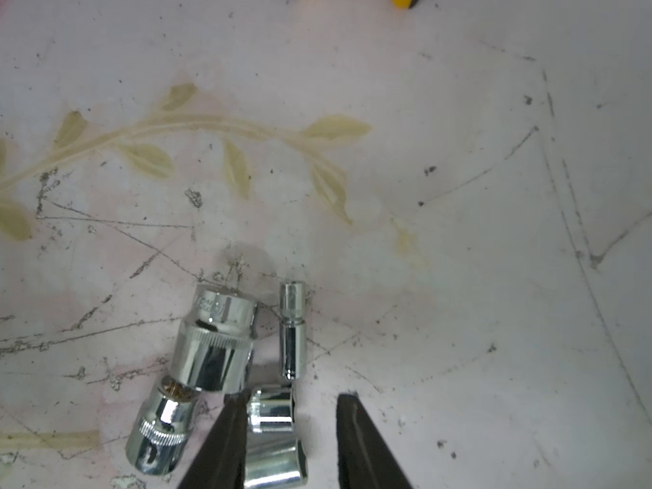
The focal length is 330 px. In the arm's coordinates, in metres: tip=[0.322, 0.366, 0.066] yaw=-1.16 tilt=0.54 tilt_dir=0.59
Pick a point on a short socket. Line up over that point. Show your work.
Short socket: at (271, 416)
Going straight down, the gripper lands at: (301, 363)
Gap right in the picture ~ -0.011 m
Gap up in the picture ~ -0.016 m
Picture right, in the arm's axes = (cos(yaw), sin(yaw)) = (cos(-1.16), sin(-1.16)) = (0.399, -0.917)
Picture up, in the arm's axes = (-sin(yaw), cos(yaw)) = (0.917, 0.399)
Move = gap right * picture right + gap up * picture up = -0.011 * (0.399, -0.917) + (-0.016) * (0.917, 0.399) = (-0.019, 0.004) m
New position = tip + move = (0.322, 0.366) + (-0.019, 0.004) = (0.303, 0.370) m
Distance to move = sqrt((-0.019)**2 + 0.004**2) = 0.019 m
Lined up already (within 0.02 m)? 0.019 < 0.02, so yes
